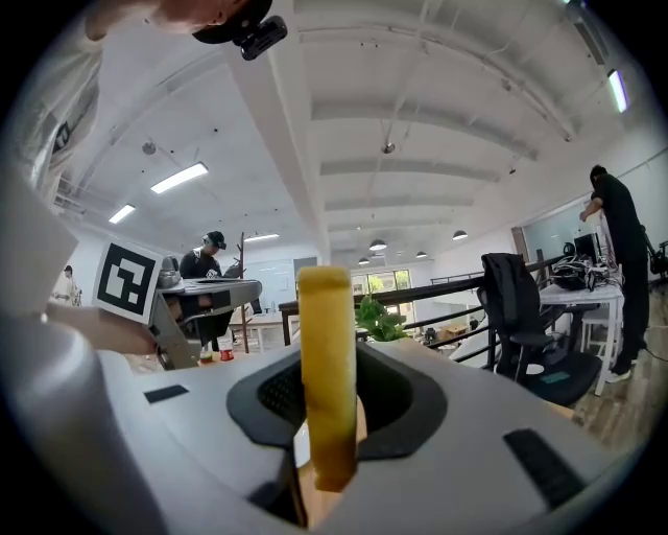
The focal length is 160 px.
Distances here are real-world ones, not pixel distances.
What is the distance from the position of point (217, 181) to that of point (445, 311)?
9653 millimetres

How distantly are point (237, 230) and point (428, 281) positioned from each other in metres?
8.031

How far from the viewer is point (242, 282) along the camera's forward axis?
7.49 inches

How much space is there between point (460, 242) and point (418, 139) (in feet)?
15.590

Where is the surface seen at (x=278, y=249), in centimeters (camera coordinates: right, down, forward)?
(-216.4, -64.0, 561.0)

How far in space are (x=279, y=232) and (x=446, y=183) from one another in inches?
226.12

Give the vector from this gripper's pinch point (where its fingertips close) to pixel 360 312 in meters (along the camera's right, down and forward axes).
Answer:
(0.103, 0.136, 0.523)

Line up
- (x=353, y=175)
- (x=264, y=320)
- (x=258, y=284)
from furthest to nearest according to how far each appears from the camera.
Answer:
(x=353, y=175) → (x=264, y=320) → (x=258, y=284)

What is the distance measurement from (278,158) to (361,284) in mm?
6341

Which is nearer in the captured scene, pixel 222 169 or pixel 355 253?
pixel 222 169

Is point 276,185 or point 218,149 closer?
point 218,149

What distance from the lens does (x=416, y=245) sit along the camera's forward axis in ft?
21.984

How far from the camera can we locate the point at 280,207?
4461mm

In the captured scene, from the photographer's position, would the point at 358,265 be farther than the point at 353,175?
Yes

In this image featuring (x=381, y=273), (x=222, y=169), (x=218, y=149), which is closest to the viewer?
(x=218, y=149)

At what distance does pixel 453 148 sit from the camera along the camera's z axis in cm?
255.2

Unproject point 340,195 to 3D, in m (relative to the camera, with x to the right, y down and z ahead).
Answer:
(0.107, -2.001, 4.265)

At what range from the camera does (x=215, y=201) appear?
3499mm

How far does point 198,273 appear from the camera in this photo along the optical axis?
1273 mm

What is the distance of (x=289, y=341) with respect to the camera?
898 millimetres

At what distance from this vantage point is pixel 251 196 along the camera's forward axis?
3724mm

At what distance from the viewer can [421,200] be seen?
15.024ft

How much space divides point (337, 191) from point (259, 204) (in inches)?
88.39

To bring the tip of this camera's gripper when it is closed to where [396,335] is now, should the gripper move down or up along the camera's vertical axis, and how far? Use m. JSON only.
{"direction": "down", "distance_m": 0.206}

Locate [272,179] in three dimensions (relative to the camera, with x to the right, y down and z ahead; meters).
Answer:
(-1.473, -2.010, 3.234)

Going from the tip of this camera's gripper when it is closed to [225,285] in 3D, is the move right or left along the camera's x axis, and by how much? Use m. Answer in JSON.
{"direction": "left", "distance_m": 0.126}

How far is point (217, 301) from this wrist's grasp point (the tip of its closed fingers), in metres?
0.139
